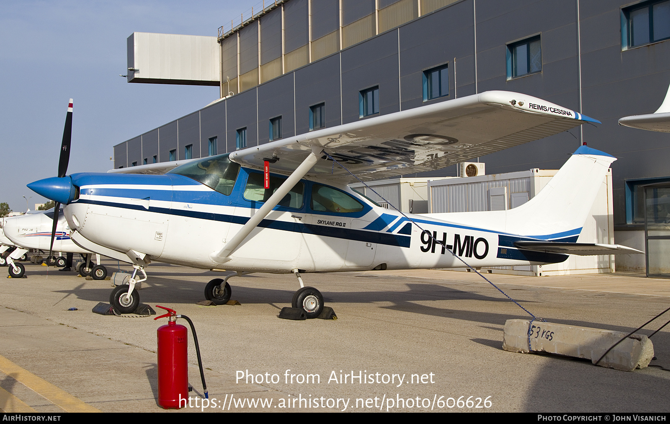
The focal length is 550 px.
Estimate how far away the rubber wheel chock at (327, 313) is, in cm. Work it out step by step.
Opposite edges: (317, 316), (337, 318)
True size ≈ 31.5 cm
Size in pixels = sqrt((337 - 317)^2 + (318 - 316)^2) = 20 px
Depth = focal length * true size / size in pixels = 550 * 31.5 / 20 = 866.2 cm
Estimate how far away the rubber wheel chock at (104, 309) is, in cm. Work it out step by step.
Opposite edges: (92, 309), (114, 314)
True size ≈ 36.1 cm
Size in pixels = sqrt((114 - 92)^2 + (314 - 309)^2) = 23 px
Depth = focal length * true size / size in pixels = 550 * 36.1 / 23 = 863.3 cm
